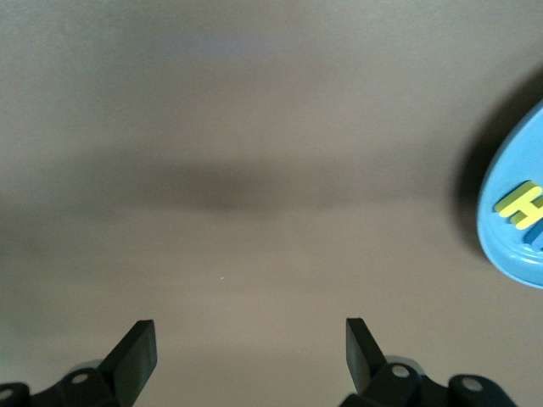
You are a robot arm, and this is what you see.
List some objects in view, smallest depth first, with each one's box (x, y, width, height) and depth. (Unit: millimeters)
yellow letter H: [494, 181, 49, 49], 238 mm
blue plastic plate: [477, 103, 66, 185], 243 mm

